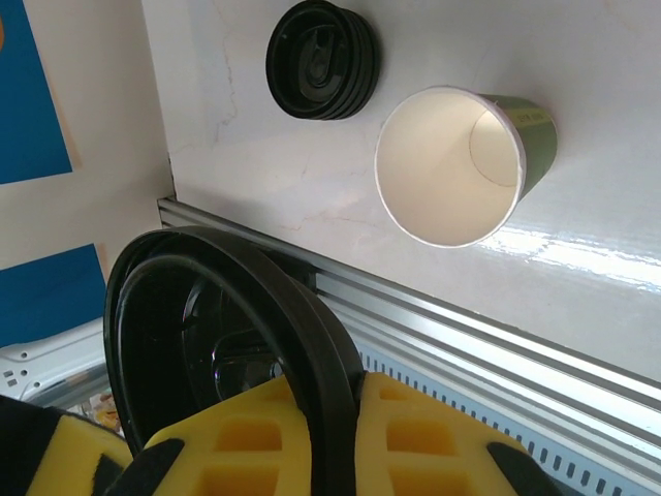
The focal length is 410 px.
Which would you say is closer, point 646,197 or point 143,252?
point 143,252

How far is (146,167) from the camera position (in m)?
0.726

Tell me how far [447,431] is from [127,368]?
0.321 ft

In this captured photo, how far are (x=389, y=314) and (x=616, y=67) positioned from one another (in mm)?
286

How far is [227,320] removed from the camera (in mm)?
120

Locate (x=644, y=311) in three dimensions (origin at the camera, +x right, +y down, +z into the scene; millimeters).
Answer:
(212, 42, 269)

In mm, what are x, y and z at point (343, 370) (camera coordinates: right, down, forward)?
(3, 22, 74)

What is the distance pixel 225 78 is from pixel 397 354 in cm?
39.0

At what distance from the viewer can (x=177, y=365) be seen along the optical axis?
128mm

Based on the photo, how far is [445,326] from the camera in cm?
39.0

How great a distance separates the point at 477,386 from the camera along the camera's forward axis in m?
0.385

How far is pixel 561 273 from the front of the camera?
29.9 centimetres

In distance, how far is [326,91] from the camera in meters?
0.341

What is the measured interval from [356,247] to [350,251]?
0.44 inches

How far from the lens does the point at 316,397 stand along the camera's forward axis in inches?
2.82

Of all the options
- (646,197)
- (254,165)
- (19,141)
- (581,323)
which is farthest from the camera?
(19,141)

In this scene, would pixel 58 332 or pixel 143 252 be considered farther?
pixel 58 332
